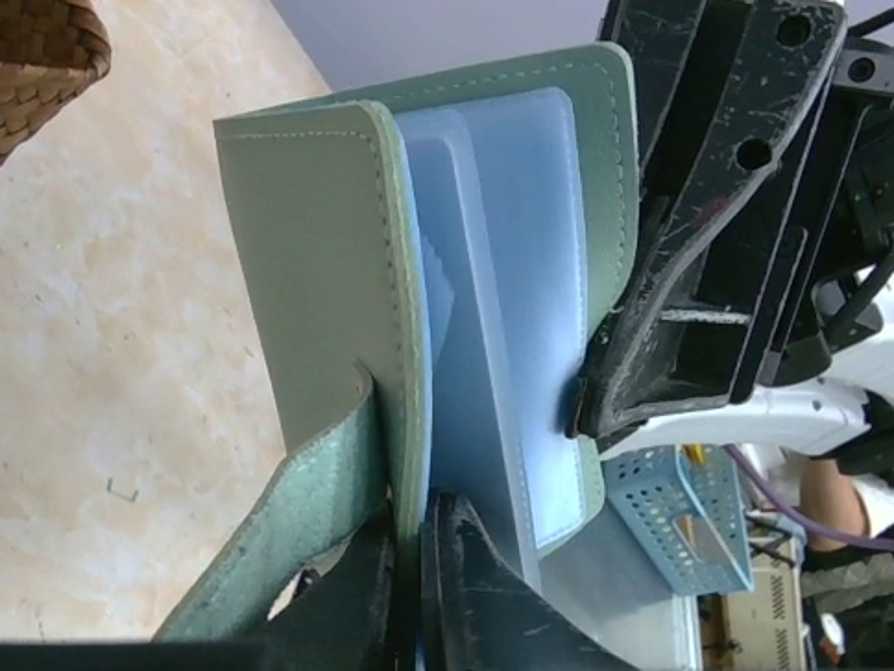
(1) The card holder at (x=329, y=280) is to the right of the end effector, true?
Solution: no
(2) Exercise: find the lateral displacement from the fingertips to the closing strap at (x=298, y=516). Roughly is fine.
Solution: left by 2 centimeters
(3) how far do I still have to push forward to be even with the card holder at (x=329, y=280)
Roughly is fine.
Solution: 2 centimeters
